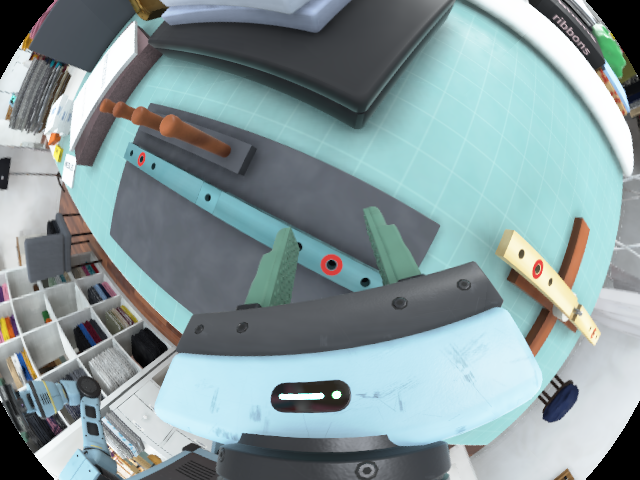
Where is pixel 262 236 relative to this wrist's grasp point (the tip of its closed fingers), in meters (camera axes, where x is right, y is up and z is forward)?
(-0.069, -0.004, 0.075)

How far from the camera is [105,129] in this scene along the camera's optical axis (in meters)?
0.261

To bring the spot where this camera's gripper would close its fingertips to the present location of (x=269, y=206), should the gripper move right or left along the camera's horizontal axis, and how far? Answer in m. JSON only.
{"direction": "left", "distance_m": 0.064}

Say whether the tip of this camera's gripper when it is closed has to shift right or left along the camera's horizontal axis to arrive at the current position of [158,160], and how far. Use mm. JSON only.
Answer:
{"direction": "left", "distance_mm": 240}

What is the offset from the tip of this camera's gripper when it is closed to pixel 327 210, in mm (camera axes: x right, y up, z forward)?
(1, 24, 79)

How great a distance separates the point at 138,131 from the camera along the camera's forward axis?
25.4 centimetres

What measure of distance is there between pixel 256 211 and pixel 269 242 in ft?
0.120

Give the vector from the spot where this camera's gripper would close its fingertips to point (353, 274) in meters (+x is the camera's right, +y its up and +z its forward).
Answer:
(0.028, -0.043, 0.067)

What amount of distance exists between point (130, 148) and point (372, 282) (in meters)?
0.427

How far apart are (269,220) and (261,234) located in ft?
0.058

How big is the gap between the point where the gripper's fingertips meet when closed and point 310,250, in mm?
74

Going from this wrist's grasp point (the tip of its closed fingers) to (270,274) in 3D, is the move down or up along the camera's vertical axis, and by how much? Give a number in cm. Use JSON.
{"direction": "down", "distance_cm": 2.5}

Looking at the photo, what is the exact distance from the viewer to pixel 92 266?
1266 millimetres

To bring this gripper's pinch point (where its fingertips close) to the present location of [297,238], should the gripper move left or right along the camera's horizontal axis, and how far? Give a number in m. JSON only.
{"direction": "left", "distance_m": 0.030}

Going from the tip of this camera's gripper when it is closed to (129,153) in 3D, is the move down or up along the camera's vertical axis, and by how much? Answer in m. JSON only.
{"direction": "up", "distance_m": 0.139}

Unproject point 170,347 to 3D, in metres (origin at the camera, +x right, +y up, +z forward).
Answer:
(-1.146, -0.824, 1.230)

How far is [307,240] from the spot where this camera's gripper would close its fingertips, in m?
0.072

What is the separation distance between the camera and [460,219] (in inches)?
8.59

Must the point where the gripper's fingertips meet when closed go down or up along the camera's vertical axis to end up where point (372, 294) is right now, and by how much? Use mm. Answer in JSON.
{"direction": "down", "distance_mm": 24}

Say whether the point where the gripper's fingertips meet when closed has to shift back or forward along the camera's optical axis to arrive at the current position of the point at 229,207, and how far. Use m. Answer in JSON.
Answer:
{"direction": "forward", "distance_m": 0.076}
